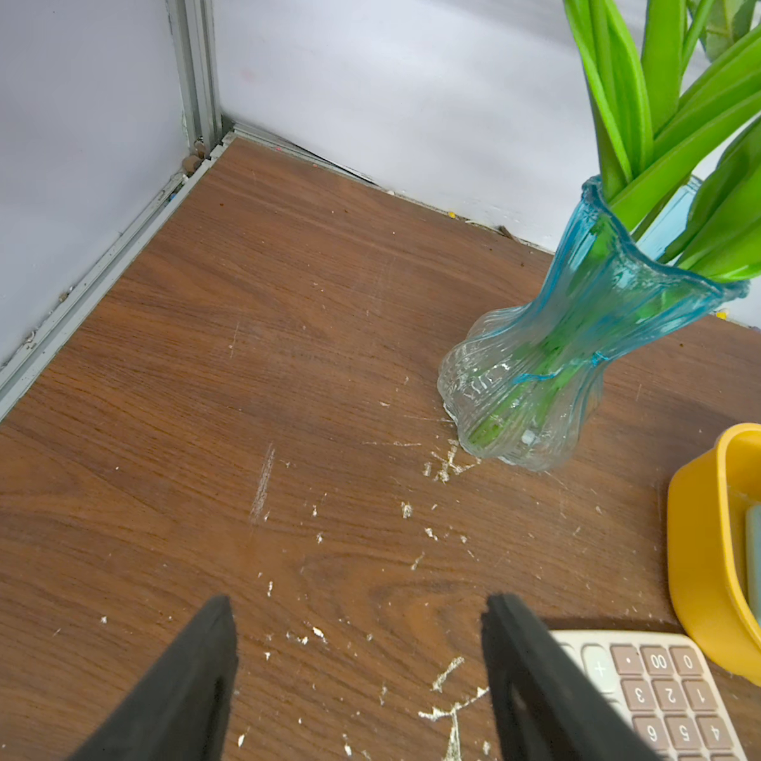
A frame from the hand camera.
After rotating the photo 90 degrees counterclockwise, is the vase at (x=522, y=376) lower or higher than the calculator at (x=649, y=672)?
lower
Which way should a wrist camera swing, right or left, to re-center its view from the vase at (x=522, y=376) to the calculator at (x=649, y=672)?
right
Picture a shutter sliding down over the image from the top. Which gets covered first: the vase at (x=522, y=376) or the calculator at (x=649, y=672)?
the vase
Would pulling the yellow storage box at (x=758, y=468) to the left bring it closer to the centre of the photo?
yes
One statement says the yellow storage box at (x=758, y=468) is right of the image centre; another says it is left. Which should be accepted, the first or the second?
the first
